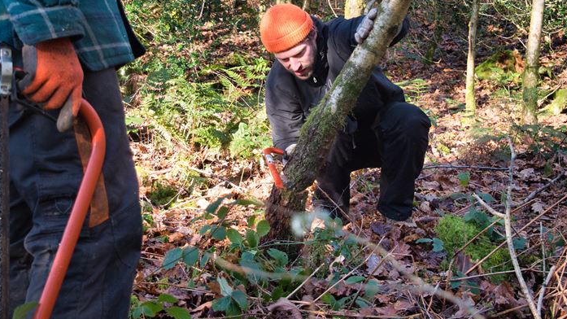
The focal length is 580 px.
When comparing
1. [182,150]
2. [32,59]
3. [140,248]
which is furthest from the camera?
[182,150]

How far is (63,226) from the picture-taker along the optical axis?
1.92 meters

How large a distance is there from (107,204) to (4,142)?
1.37ft

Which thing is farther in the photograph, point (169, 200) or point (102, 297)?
point (169, 200)

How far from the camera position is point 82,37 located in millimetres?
1941

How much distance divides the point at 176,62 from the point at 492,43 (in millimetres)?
9524

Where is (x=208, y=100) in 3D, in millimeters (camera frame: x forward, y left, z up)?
(6852, 884, 696)

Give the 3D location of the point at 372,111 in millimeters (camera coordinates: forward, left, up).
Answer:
(4585, -701, 373)

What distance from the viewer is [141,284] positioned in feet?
10.0

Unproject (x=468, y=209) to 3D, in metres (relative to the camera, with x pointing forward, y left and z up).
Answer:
(4.51, -1.42, -0.38)

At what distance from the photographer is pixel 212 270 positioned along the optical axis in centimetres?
326

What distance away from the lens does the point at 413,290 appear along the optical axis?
2817 mm

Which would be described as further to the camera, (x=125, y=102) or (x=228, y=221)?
(x=125, y=102)

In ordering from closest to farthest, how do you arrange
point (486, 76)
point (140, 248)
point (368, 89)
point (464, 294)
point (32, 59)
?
point (32, 59) → point (140, 248) → point (464, 294) → point (368, 89) → point (486, 76)

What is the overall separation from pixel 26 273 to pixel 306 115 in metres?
2.71

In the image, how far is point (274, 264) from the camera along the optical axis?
10.3 feet

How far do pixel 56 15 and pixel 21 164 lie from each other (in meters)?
0.50

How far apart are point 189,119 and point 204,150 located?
0.39 metres

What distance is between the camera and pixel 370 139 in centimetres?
469

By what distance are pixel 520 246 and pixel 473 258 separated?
0.26 meters

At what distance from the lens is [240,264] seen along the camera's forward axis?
2.90m

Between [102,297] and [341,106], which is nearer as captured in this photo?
[102,297]

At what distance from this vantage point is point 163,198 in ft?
17.8
